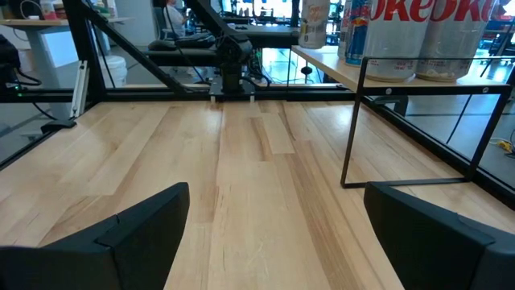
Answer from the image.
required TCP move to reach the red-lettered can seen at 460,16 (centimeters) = 23.3 to the right, 9.2 up, 24.6 forward
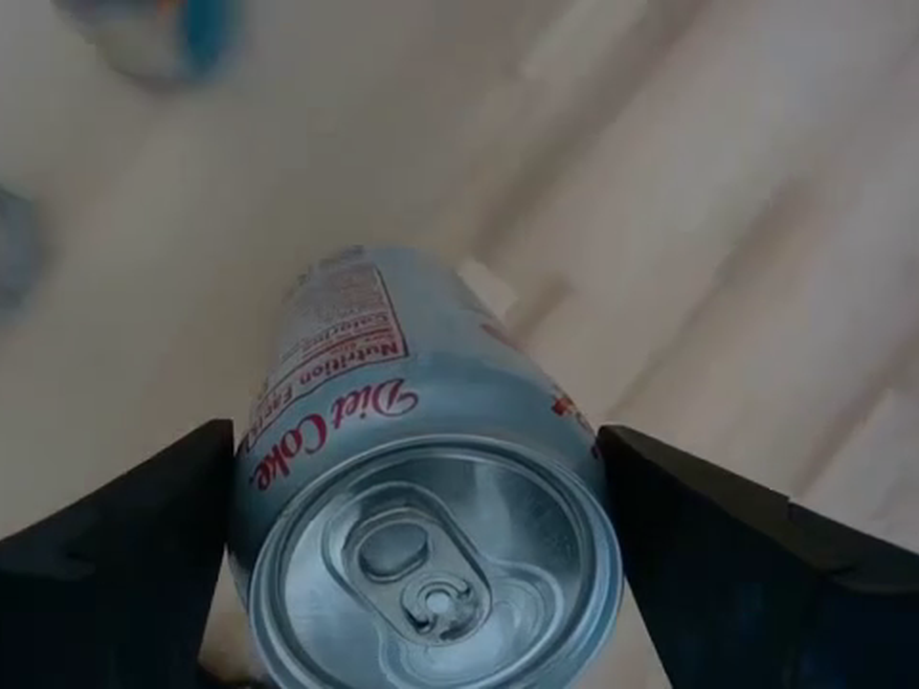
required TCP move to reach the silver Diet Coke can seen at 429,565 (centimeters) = 0.2 to the left, 0.6 down, 2.1 back
